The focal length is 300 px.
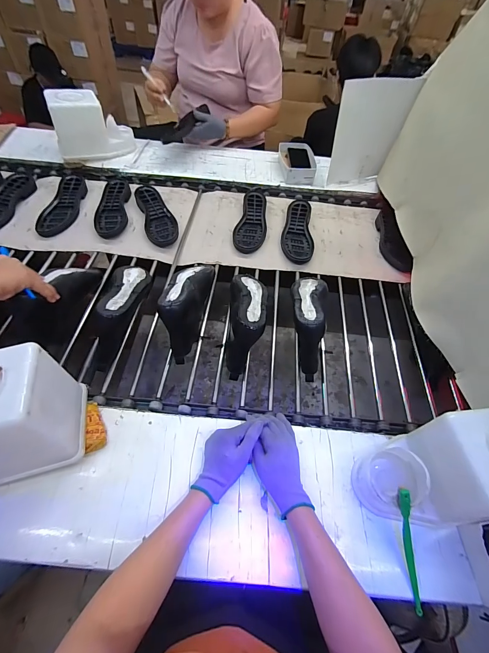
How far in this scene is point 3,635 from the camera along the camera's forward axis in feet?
3.01

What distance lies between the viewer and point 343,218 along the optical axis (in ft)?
3.35

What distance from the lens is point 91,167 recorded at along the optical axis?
105.9cm

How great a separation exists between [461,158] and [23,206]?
124.1 centimetres

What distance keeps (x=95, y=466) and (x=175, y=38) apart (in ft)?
4.81

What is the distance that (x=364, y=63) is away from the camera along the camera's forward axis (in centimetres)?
147.9

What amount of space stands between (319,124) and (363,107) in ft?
3.07

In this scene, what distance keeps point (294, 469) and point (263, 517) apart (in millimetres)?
88

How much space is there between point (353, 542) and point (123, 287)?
64.9cm

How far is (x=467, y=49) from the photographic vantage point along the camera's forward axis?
708 mm

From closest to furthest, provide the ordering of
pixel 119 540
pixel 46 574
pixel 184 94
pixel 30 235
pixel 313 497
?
pixel 119 540 < pixel 313 497 < pixel 30 235 < pixel 46 574 < pixel 184 94

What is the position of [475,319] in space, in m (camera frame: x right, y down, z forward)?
(0.429, -0.013, 0.561)

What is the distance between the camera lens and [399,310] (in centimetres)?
80.6

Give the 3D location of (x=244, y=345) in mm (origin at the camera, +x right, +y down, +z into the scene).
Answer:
(0, 40, 640)

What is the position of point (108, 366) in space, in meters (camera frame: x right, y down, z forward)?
(-0.292, 0.086, 0.645)

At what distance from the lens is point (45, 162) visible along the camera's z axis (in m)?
1.11

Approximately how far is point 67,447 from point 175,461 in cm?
17.2

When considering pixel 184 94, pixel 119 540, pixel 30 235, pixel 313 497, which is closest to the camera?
pixel 119 540

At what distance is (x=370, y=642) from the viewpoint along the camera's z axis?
326mm

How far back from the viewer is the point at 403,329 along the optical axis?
778 mm

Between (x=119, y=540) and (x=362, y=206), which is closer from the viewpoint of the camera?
(x=119, y=540)

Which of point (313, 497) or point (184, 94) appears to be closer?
point (313, 497)

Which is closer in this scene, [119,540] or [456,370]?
[119,540]
